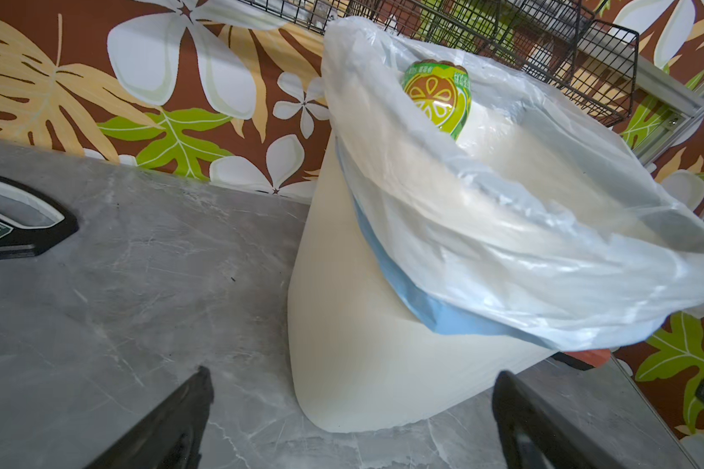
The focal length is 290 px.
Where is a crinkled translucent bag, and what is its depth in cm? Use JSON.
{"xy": [526, 235], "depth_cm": 8.7}
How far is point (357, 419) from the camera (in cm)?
25.4
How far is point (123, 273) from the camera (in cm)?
32.6
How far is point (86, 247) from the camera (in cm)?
32.9
